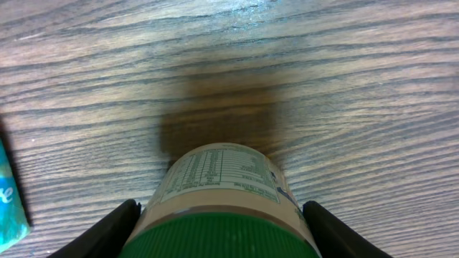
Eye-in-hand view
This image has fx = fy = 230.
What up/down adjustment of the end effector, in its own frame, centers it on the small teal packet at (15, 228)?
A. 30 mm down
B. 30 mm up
A
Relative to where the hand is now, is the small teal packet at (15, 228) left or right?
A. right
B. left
B
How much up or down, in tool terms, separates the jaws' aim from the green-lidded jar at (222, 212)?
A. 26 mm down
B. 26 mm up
B
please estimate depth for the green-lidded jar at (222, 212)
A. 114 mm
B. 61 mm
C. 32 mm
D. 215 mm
B
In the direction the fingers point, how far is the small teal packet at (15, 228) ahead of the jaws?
18 mm
